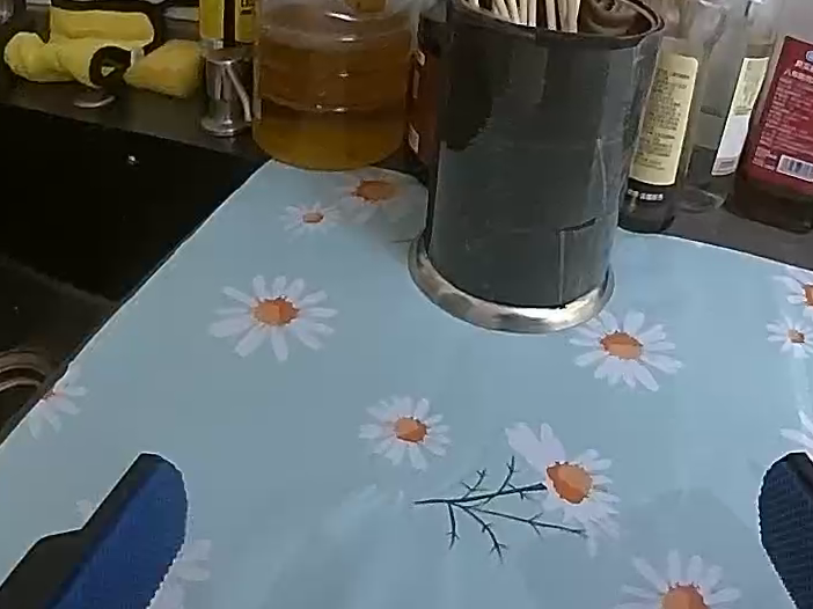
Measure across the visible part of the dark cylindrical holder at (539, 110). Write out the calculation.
Real span ≈ 9.3 cm
Edge pixels: (438, 144), (625, 169)
Apparent span = √((625 − 438)² + (169 − 144)²) = 189 px
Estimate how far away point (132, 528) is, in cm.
9.0
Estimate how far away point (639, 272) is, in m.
0.435
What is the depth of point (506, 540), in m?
0.275
